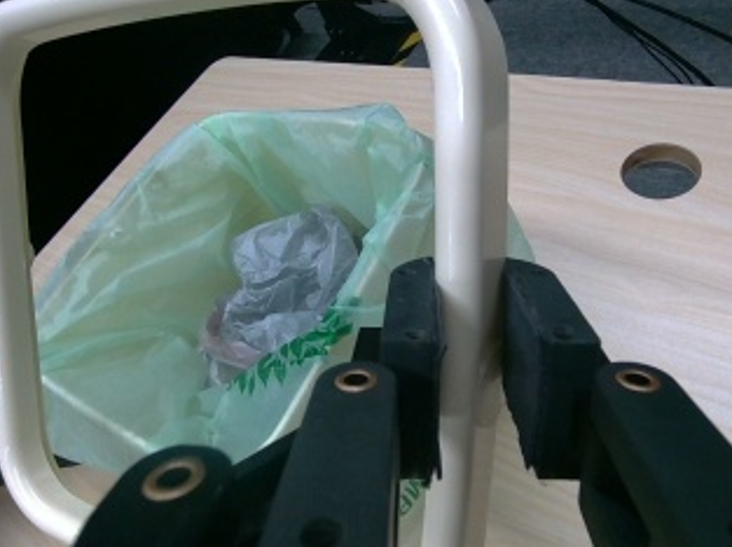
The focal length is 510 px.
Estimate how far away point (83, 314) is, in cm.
23.7
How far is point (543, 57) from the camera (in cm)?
139.8
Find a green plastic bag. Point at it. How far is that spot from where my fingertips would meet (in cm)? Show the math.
Where the fingertips would meet: at (464, 295), depth ~ 11.2 cm
Green plastic bag: at (256, 167), depth ~ 28.1 cm
Ahead = object depth - fingertip depth = 28.1 - 11.2 = 16.9 cm
Right of the fingertips ~ -10.2 cm
Down from the fingertips ~ -6.1 cm
Total distance = sqrt(ahead**2 + right**2 + down**2) = sqrt(16.9**2 + (-10.2)**2 + (-6.1)**2) = 20.7 cm
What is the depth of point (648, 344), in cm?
28.2
